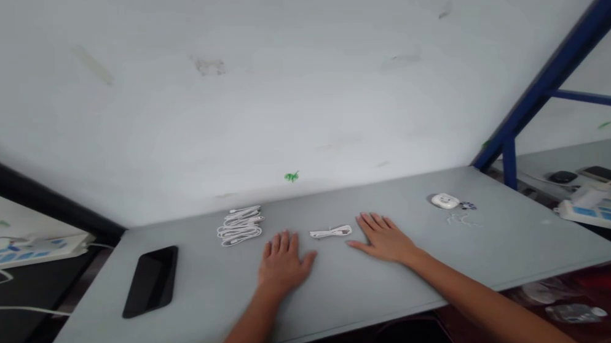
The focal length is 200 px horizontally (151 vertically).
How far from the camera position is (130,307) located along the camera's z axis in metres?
0.373

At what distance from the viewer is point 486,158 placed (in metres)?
0.591

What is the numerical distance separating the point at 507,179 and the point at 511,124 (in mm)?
207

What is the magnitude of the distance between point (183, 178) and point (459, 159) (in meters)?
0.855

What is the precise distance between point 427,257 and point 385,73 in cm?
63.5

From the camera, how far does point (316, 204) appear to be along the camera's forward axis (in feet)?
1.845

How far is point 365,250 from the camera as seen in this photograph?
38.5 centimetres

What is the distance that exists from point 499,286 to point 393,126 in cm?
57.3

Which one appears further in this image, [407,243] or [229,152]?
[229,152]

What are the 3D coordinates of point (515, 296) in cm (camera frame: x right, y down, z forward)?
(93.7, 74.4, 76.8)

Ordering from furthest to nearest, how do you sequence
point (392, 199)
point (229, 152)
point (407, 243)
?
point (229, 152), point (392, 199), point (407, 243)

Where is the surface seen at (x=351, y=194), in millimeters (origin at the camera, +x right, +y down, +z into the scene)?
(139, 95, 583)

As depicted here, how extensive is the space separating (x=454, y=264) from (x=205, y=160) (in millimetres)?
710

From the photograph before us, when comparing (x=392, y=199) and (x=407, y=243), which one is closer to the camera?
(x=407, y=243)

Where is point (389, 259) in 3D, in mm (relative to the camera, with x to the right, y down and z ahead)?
(163, 229, 355)

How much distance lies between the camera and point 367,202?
544mm

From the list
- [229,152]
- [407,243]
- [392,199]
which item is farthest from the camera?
[229,152]

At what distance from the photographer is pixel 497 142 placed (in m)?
0.555

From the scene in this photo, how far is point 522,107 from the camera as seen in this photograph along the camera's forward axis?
477 millimetres

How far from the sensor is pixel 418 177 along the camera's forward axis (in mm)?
605

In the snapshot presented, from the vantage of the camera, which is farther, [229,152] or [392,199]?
[229,152]

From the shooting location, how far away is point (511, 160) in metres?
0.538

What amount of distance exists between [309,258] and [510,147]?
671 millimetres
